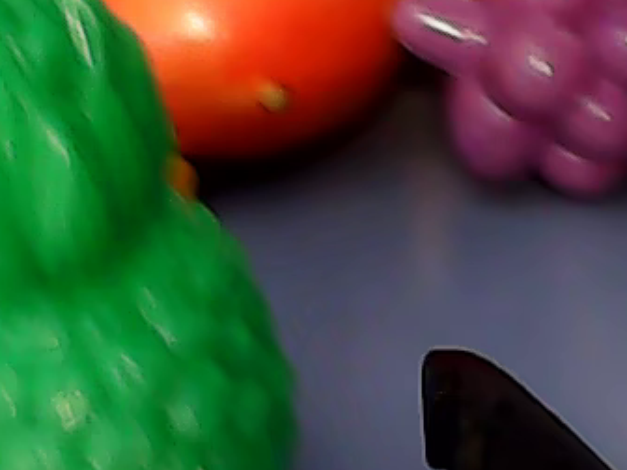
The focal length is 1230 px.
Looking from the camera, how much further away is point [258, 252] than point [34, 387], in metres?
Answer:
0.103
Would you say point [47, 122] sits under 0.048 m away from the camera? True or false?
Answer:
False
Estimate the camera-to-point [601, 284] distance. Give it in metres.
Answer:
0.187
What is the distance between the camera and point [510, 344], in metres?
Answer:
0.174
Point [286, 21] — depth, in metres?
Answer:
0.193
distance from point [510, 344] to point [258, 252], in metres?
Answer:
0.049
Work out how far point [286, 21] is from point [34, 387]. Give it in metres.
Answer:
0.106
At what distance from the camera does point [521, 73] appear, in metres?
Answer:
0.189
